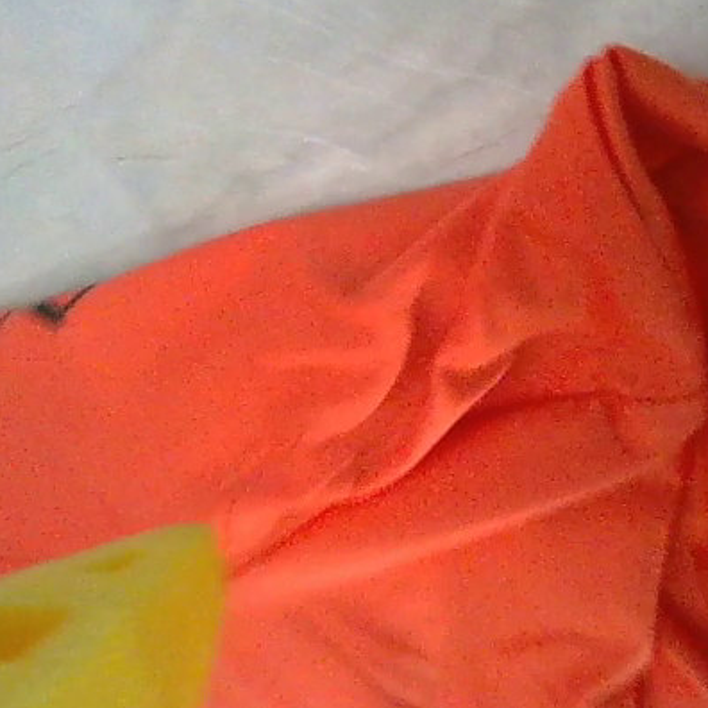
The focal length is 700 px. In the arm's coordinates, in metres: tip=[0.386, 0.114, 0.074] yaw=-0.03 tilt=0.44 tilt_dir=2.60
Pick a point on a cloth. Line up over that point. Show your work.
Cloth: at (471, 417)
Spot straight below the gripper: (567, 414)
Gap right in the image: about -0.020 m
Gap up in the image: about -0.004 m
Image right, in the arm's axes = (cos(yaw), sin(yaw)) = (cos(-0.03), sin(-0.03)) = (1.000, -0.030)
Image up, in the arm's axes = (-sin(yaw), cos(yaw)) = (0.030, 1.000)
Move = gap right * image right + gap up * image up = -0.020 * (1.000, -0.030) + (-0.004) * (0.030, 1.000) = (-0.020, -0.003) m
Goal = tip + move = (0.386, 0.114) + (-0.020, -0.003) = (0.366, 0.111) m
Distance to move = sqrt((-0.020)^2 + (-0.003)^2) = 0.02022 m
Lined up already (within 0.02 m)? 0.02022 >= 0.02, so no
